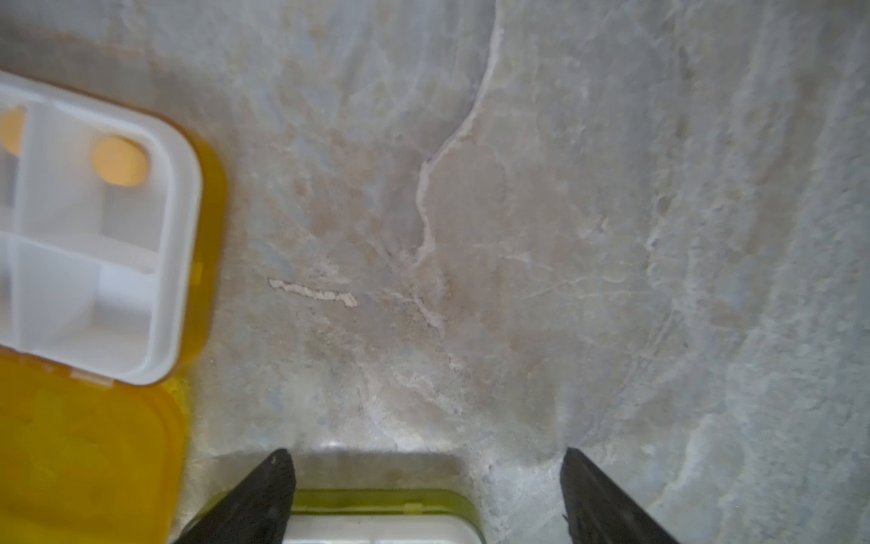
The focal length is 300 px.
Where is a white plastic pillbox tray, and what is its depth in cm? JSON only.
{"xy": [95, 240], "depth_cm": 9.3}
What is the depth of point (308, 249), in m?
0.095
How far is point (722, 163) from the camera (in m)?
0.089
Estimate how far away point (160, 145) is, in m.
0.078
